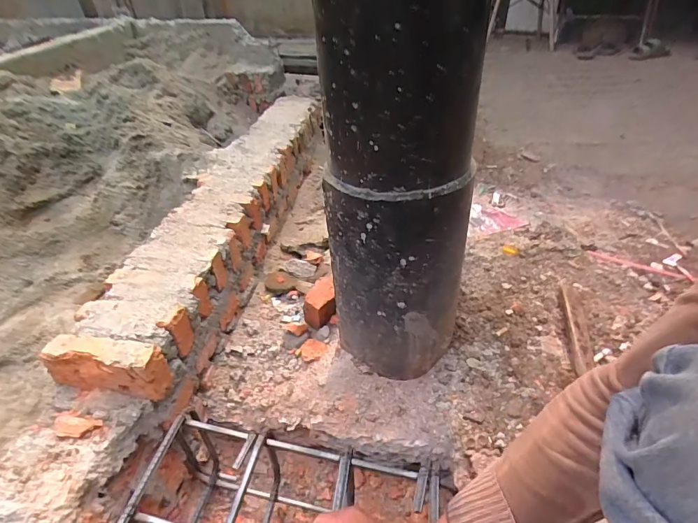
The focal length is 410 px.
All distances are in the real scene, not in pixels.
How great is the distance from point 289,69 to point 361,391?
1533mm

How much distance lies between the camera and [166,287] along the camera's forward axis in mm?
646

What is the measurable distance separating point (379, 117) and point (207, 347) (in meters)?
0.488

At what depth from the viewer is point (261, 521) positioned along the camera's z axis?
2.109ft

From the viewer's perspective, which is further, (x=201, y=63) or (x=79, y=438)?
(x=201, y=63)

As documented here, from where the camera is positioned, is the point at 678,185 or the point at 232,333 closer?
the point at 232,333

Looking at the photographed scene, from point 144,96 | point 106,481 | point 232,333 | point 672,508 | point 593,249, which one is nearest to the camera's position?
point 672,508

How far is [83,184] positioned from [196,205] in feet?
1.837

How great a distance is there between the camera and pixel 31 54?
1.290 meters

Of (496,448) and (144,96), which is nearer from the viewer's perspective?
(496,448)

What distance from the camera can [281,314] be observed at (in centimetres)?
84.1

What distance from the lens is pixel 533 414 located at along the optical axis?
0.609 meters

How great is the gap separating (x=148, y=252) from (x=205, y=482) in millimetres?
398

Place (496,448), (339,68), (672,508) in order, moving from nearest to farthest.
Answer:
(672,508), (339,68), (496,448)

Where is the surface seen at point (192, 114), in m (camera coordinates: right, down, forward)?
(-0.555, -0.522, 1.452)

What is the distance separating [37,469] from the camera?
0.504 meters

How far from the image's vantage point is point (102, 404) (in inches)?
21.92

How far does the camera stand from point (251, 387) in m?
0.722

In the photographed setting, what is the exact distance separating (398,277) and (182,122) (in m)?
1.156

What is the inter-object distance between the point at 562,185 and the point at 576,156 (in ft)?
0.762

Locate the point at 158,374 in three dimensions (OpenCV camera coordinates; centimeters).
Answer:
(-26.0, 15.4, 55.8)

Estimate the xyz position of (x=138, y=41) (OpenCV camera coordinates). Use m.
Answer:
(-0.881, -0.919, 1.709)

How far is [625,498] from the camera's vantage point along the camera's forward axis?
0.205 meters
